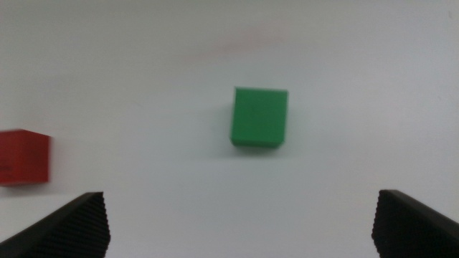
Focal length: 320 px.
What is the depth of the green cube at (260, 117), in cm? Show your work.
True size ≈ 4.9 cm
Edge pixels: (232, 115), (286, 120)
Size in pixels = √((286 − 232)² + (120 − 115)²) = 54 px
Depth = focal length × true size / size in pixels = 320 × 4.9 / 54 = 29.0 cm
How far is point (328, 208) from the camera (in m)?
0.329
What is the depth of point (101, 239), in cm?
11.5
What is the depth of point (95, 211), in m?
0.110
